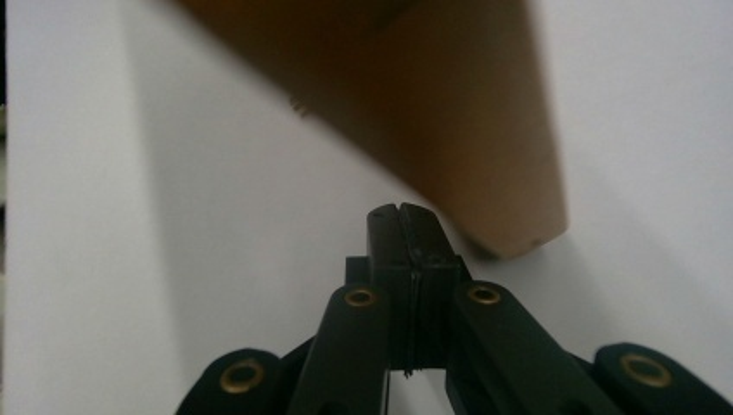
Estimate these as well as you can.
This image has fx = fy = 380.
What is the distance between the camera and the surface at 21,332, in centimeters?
12.1 cm.

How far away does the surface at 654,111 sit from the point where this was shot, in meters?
0.137 m.

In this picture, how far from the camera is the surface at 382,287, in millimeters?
73 mm.

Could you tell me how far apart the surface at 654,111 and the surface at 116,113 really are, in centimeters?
21.3 cm.

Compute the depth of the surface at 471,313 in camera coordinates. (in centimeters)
6.2 cm.

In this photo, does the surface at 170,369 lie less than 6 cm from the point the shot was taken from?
No.

